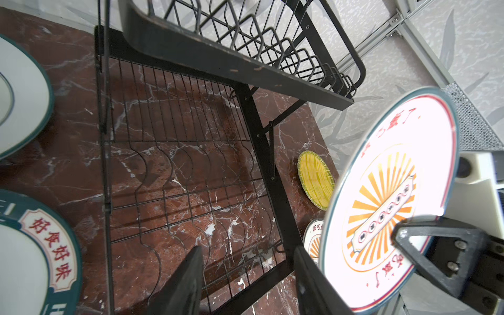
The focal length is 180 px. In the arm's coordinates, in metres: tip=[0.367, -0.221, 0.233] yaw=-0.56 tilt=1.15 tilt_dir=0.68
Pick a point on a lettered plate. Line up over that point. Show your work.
Lettered plate: at (51, 283)
Going straight down, the gripper lands at: (157, 270)
Gap right in the image ≈ -0.101 m
Gap up in the image ≈ -0.012 m
Image right, in the arm's axes = (cos(yaw), sin(yaw)) = (cos(-0.56), sin(-0.56)) = (0.847, -0.531)
Image up, in the arm's axes = (-sin(yaw), cos(yaw)) = (0.531, 0.847)
Move = gap right * image right + gap up * image up = -0.101 * (0.847, -0.531) + (-0.012) * (0.531, 0.847) = (-0.092, 0.043) m
Goal = tip + move = (0.367, -0.221) + (-0.092, 0.043) = (0.275, -0.178) m
Distance to move = sqrt((-0.092)^2 + 0.043^2) = 0.102 m
Lined up before the move (within 0.02 m)? 0.102 >= 0.02, so no
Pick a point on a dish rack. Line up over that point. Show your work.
Dish rack: at (193, 187)
Going straight down, the gripper lands at: (157, 270)
Gap right in the image ≈ 0.029 m
Gap up in the image ≈ 0.122 m
Image right, in the arm's axes = (cos(yaw), sin(yaw)) = (cos(-0.56), sin(-0.56)) = (0.847, -0.531)
Image up, in the arm's axes = (-sin(yaw), cos(yaw)) = (0.531, 0.847)
Move = gap right * image right + gap up * image up = 0.029 * (0.847, -0.531) + 0.122 * (0.531, 0.847) = (0.089, 0.088) m
Goal = tip + move = (0.367, -0.221) + (0.089, 0.088) = (0.456, -0.133) m
Distance to move = sqrt(0.089^2 + 0.088^2) = 0.125 m
Lined up before the move (within 0.02 m)? 0.125 >= 0.02, so no
